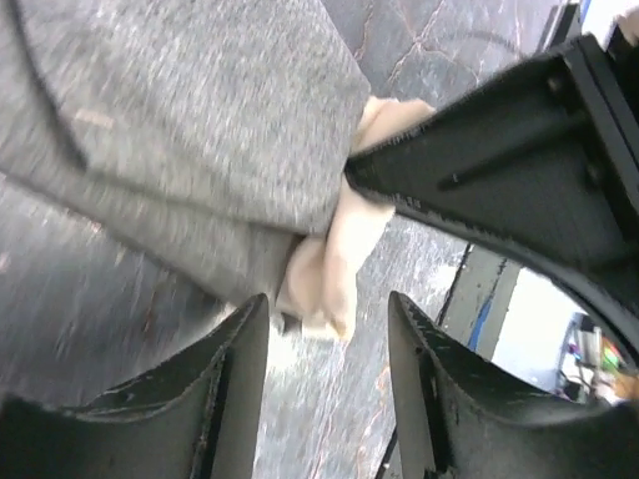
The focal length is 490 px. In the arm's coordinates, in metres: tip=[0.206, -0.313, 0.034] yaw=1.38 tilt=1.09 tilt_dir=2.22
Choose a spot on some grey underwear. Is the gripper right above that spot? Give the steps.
Grey underwear: pixel (176, 92)
Spot straight below the gripper: (269, 292)
Error right in the picture ~ -0.037 m
Error up in the picture ~ 0.060 m
Picture right, in the arm's axes = (cos(yaw), sin(yaw)) = (cos(1.38), sin(1.38)) = (0.190, 0.982)
Picture up, in the arm's axes = (-sin(yaw), cos(yaw)) = (-0.982, 0.190)
Move = error right * picture right + error up * picture up = -0.037 * (0.190, 0.982) + 0.060 * (-0.982, 0.190) = (-0.066, -0.025) m
Target = tip + move = (0.206, -0.313) + (-0.066, -0.025) = (0.140, -0.338) m
Length of the move = sqrt((-0.066)**2 + (-0.025)**2) = 0.071 m
Lined up (within 0.02 m)? 0.071 >= 0.02, so no
